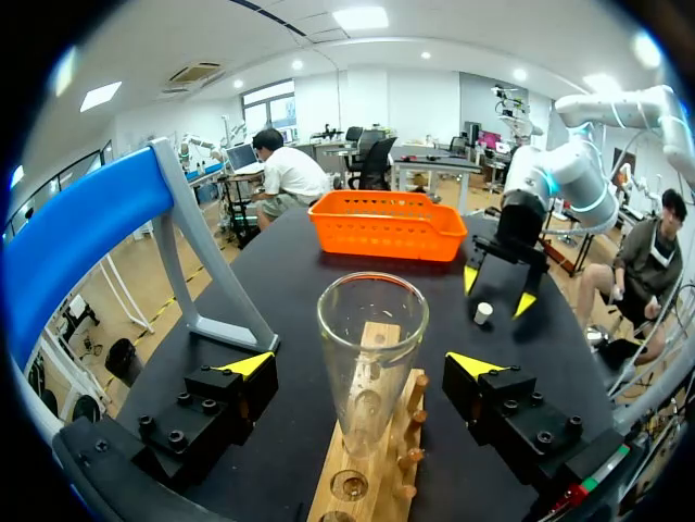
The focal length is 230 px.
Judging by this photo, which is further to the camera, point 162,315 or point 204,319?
point 162,315

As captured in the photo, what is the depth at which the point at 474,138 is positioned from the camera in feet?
12.55

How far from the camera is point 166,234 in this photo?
189mm

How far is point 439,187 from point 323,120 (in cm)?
307.1

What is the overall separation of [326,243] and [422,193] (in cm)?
226.8

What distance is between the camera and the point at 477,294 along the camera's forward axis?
1.124 ft

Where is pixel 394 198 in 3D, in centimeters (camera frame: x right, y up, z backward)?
(8.1, 16.6, -50.0)

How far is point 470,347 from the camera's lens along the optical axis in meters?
0.26

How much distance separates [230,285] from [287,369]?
0.12 metres

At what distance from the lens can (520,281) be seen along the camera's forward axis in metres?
0.36

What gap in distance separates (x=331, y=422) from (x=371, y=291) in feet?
0.57

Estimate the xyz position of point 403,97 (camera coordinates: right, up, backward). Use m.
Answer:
(0.940, 3.689, -3.785)

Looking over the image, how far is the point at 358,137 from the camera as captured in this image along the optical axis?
2.15 metres

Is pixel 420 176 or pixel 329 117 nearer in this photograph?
pixel 420 176

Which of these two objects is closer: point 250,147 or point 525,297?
point 525,297

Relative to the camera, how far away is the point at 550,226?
246.4 centimetres

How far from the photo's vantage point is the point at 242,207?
1.81 metres
